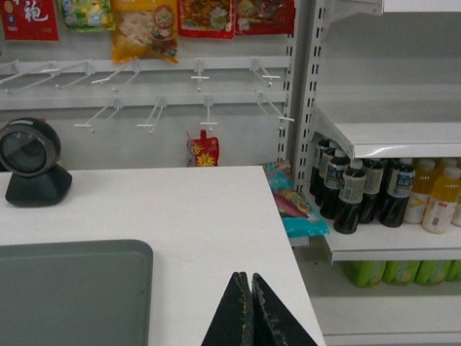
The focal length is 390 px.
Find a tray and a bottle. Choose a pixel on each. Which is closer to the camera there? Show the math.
Tray: at (28, 332), depth: about 40.7 cm
Bottle: at (444, 196), depth: about 101.8 cm
Compare the depths: 40.7 < 101.8
Closer: tray
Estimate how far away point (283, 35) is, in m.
1.062
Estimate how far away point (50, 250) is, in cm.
51.4
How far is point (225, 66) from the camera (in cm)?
107.9
